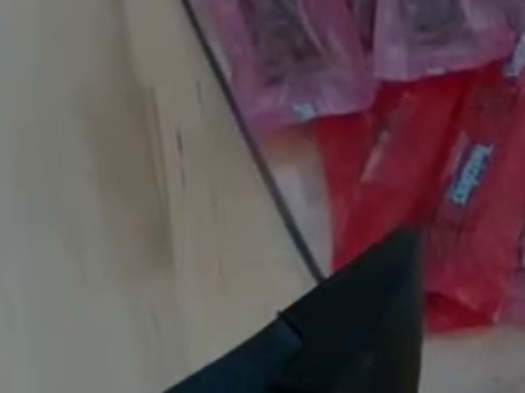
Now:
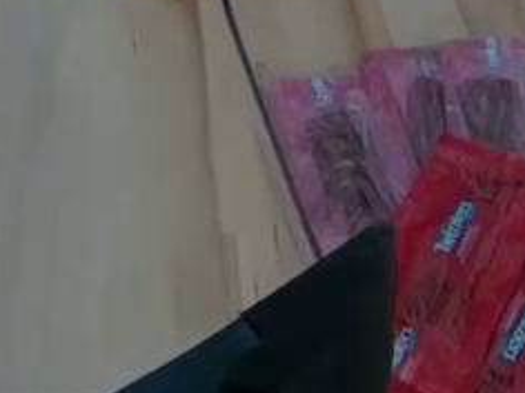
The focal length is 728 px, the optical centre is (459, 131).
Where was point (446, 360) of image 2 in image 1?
[393, 206]
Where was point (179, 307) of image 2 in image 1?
[98, 166]
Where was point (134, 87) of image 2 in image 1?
out of view
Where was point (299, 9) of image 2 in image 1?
out of view
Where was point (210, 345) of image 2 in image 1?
on the gripper
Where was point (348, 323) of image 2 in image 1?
on the gripper
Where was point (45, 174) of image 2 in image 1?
out of view
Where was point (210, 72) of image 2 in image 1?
out of view
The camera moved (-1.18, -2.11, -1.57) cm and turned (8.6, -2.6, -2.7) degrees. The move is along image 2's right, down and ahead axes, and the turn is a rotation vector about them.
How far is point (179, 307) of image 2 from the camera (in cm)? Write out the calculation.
In image 1: (98, 166)
Lens distortion: small
Without the rotation = (98, 166) rotated by (-8.6, 2.6, 2.7) degrees = (129, 259)
Disparity in x = 129 - 179 = -50 px
Pixels from centre = 129 - 459 = -330 px
Depth = (focal length * move right - pixels from centre * move ahead) / disparity = (728 * (-1.18) - (-330) * (-1.57)) / (-50) = (-859.04 - 518.1) / (-50) = -1377.14 / (-50) = 27.5 cm
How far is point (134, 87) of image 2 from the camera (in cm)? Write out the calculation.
In image 1: out of view, so can't triangulate
Depth by eye ~ 33.1 cm
